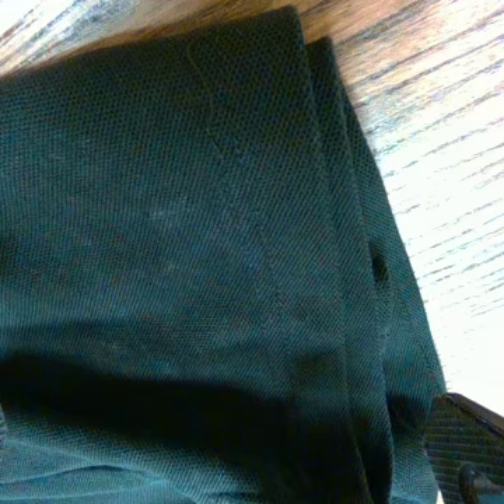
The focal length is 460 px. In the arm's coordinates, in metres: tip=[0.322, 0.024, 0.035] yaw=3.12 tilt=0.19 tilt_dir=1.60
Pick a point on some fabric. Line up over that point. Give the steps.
Fabric: at (93, 242)
Spot straight below the gripper: (213, 298)
Error right in the picture ≈ -0.030 m
Error up in the picture ≈ 0.017 m
Picture right, in the arm's axes = (cos(yaw), sin(yaw)) = (cos(3.12), sin(3.12)) = (-1.000, 0.022)
Picture up, in the arm's axes = (-sin(yaw), cos(yaw)) = (-0.022, -1.000)
Move = error right * picture right + error up * picture up = -0.030 * (-1.000, 0.022) + 0.017 * (-0.022, -1.000) = (0.030, -0.018) m
New position = tip + move = (0.322, 0.024) + (0.030, -0.018) = (0.352, 0.006) m
Length of the move = sqrt(0.030^2 + (-0.018)^2) = 0.035 m
Lined up already (within 0.02 m)? 0.035 >= 0.02, so no
